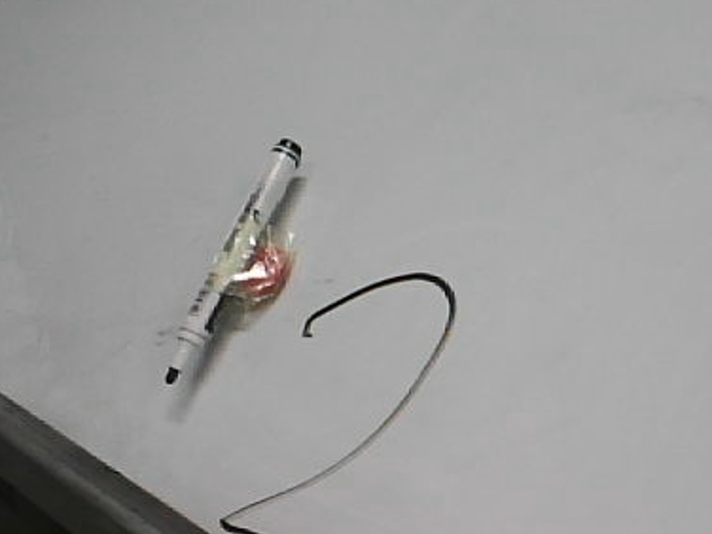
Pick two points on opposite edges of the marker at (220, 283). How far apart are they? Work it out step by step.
True size ≈ 13.7 cm
Opposite edges: (168, 384), (294, 142)
Size in pixels = √((294 − 168)² + (384 − 142)²) = 273 px
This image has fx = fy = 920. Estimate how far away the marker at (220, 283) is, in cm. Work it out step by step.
Distance from the camera = focal length × true size ÷ size in pixels = 920 × 13.7 ÷ 273 = 46.2 cm
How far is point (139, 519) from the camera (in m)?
0.428
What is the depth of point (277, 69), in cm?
53.5
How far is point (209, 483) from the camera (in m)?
0.427
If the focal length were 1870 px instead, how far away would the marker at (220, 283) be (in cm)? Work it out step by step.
Distance from the camera = focal length × true size ÷ size in pixels = 1870 × 13.7 ÷ 273 = 93.8 cm
